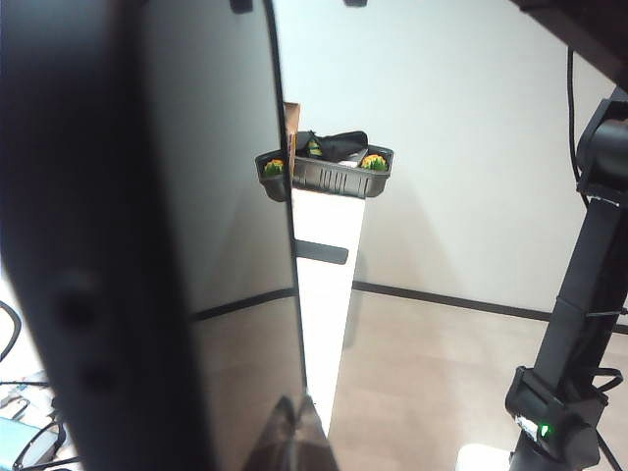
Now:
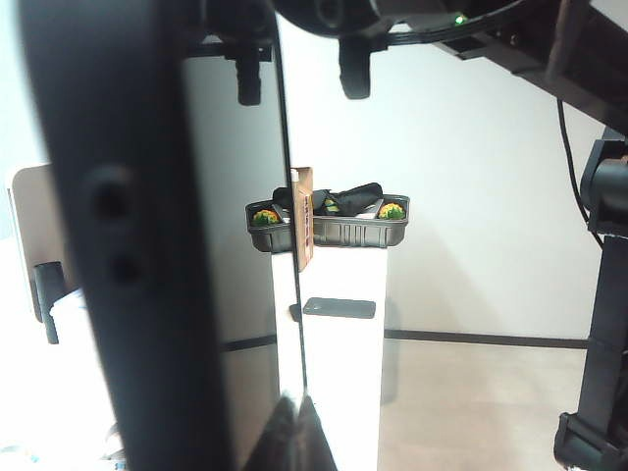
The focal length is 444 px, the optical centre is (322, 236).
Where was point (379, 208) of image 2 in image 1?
[362, 158]
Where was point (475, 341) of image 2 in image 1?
[434, 301]
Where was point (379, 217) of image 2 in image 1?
[361, 166]
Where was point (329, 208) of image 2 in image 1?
[312, 151]
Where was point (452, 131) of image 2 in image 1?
[446, 89]
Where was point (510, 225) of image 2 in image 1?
[487, 192]
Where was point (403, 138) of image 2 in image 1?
[396, 89]
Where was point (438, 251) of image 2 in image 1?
[413, 210]
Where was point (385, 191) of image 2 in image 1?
[370, 142]
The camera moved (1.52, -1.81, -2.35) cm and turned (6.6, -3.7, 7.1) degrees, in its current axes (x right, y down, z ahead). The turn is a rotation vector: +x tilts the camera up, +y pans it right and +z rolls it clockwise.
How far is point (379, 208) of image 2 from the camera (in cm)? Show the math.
Match in image 1: (362, 158)
Lens distortion: small
Without the rotation = (362, 158) rotated by (-6.6, 3.7, -7.1) degrees = (384, 203)
Shift in x = 384 - 379 = 5 px, too small to triangulate
Estimated depth ≈ 178.4 cm
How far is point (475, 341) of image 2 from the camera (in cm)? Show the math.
Match in image 1: (434, 301)
Lens distortion: small
Without the rotation = (434, 301) rotated by (-6.6, 3.7, -7.1) degrees = (479, 339)
Shift in x = 479 - 475 = 4 px, too small to triangulate
Estimated depth ≈ 236.5 cm
